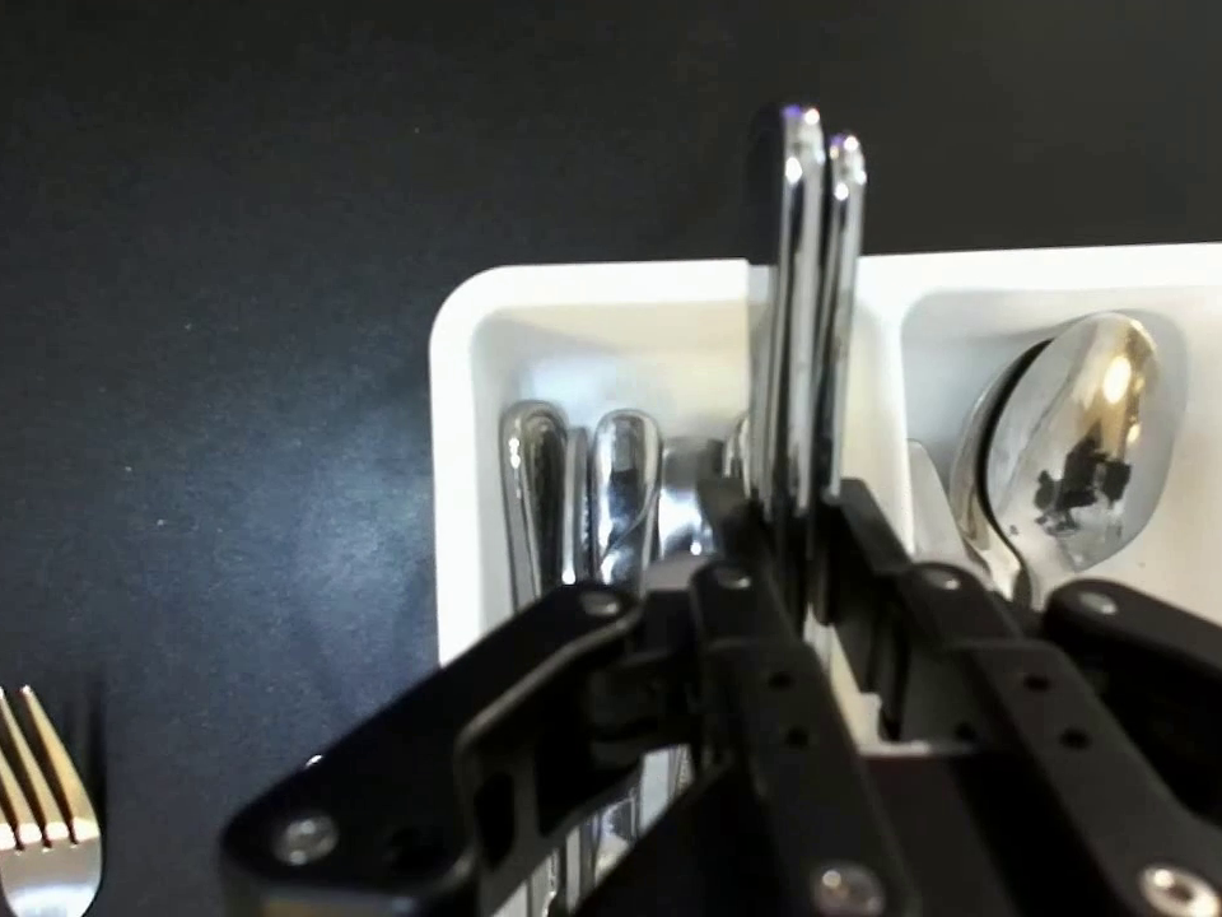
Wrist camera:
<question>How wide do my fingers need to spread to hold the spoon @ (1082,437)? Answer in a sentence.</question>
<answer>The physical width of the spoon @ (1082,437) comes out to 56 mm.</answer>
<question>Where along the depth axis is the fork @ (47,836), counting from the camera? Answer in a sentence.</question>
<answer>The fork @ (47,836) sits 228 mm from the camera.</answer>
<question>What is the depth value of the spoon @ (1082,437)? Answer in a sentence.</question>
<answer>From the viewpoint of this photo, the spoon @ (1082,437) is 211 mm away.</answer>
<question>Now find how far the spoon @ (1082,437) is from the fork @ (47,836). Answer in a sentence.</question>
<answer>Between the fork @ (47,836) and the spoon @ (1082,437), the distance is 263 mm.</answer>
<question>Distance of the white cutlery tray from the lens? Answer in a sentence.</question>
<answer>Relative to the camera, the white cutlery tray sits at a depth of 224 mm.</answer>
